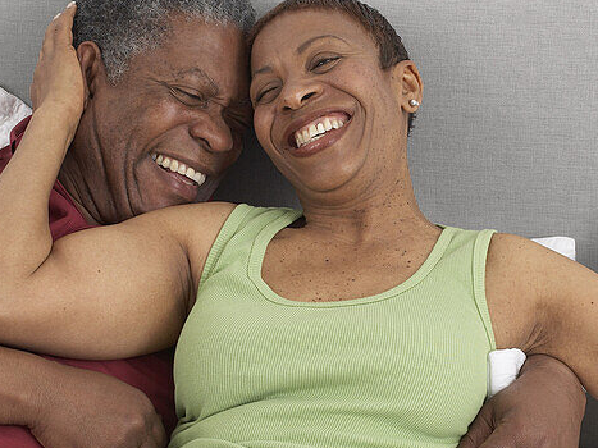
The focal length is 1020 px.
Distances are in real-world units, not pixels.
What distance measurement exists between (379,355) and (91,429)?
0.37m

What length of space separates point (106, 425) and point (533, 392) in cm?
54

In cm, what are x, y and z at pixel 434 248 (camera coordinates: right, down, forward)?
(18, 3, 138)

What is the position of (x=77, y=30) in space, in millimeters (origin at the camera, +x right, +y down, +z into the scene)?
(-345, -302, 1576)

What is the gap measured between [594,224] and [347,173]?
51cm

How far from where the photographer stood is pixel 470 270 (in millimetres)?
1341

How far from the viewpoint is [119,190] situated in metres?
1.51

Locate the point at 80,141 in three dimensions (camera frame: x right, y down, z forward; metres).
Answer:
(-0.33, -0.12, 1.53)

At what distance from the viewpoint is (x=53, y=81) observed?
1.48 meters

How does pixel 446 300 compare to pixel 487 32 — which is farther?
pixel 487 32

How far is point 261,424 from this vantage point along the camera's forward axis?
1262 mm

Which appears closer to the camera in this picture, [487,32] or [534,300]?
[534,300]

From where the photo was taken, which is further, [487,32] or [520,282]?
[487,32]

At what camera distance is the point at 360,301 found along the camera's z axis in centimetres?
130

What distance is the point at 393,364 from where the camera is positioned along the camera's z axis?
125 cm

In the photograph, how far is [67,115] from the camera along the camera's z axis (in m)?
1.43

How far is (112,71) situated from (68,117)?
0.42ft

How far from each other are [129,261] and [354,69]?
404mm

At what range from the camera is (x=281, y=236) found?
4.74ft

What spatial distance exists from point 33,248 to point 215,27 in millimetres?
444

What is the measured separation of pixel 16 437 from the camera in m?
1.29
